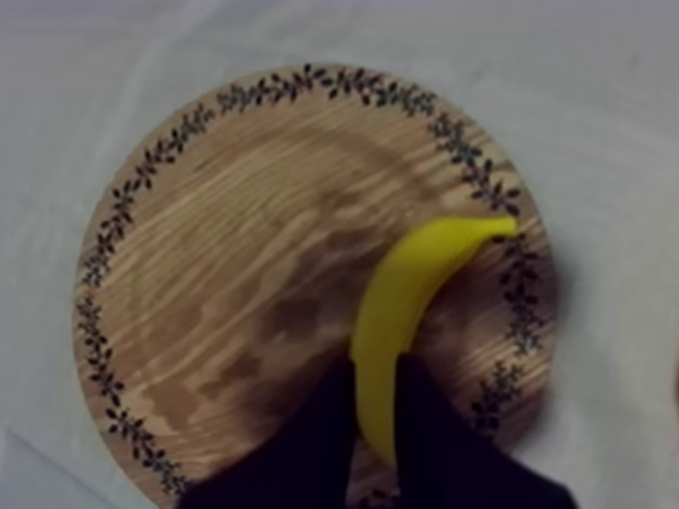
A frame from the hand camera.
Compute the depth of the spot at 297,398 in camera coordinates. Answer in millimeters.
288 mm.
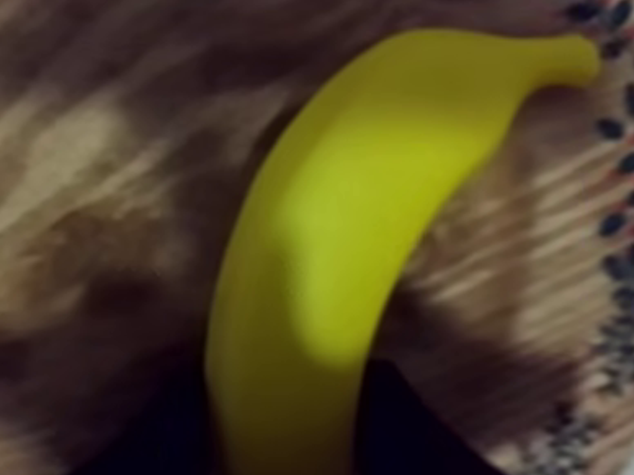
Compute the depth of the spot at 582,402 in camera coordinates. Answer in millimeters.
145 mm.
